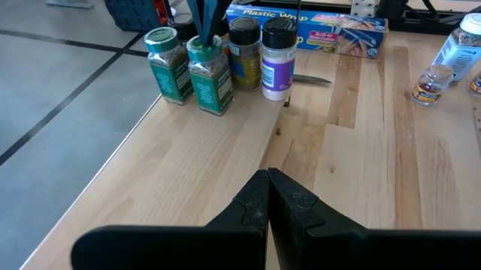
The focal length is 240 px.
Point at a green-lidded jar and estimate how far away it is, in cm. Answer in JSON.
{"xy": [167, 57], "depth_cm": 32.2}
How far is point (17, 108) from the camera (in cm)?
176.4
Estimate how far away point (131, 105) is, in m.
1.673
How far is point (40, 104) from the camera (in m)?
1.768
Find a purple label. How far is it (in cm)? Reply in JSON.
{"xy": [278, 72], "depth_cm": 33.2}
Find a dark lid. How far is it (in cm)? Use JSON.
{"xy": [279, 29], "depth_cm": 29.6}
